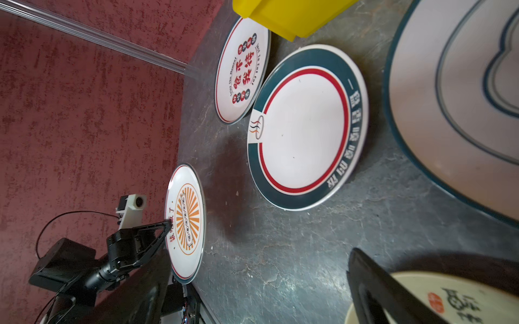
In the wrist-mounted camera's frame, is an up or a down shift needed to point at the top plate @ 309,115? Up
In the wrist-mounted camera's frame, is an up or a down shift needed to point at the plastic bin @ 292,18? Up
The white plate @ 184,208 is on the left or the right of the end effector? Left
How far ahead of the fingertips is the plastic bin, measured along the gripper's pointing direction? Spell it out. Eighteen centimetres
